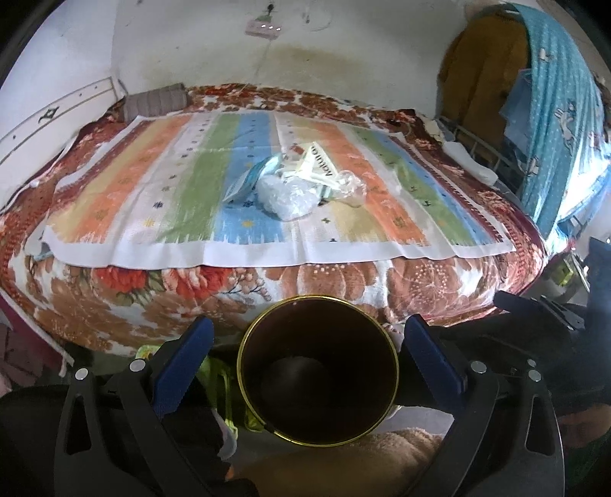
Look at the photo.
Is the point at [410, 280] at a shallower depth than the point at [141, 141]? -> Yes.
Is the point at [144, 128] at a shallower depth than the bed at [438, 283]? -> No.
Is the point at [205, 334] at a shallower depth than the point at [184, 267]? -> Yes.
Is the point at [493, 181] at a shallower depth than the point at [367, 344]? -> No.
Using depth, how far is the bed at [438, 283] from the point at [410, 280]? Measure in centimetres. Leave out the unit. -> 7.9
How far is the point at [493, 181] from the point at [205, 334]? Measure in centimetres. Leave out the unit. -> 126.6
